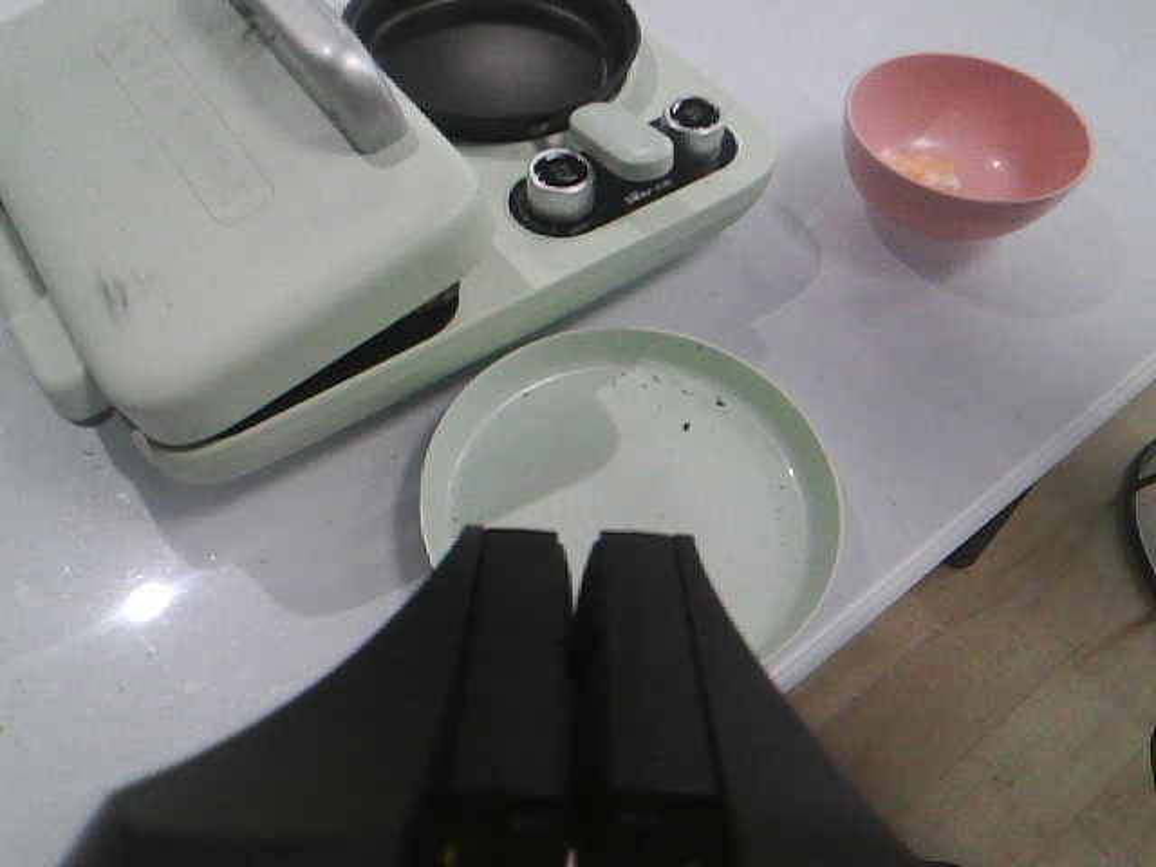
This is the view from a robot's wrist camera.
Which is the more faraway one, the green plate @ (x=591, y=432) or the pink bowl @ (x=961, y=149)? -> The pink bowl.
Any idea how wide the pink bowl @ (x=961, y=149) is? -> 13.6 cm.
How long would a straight line from the green plate @ (x=591, y=432) to the pink bowl @ (x=961, y=149) be? -> 30.7 cm.
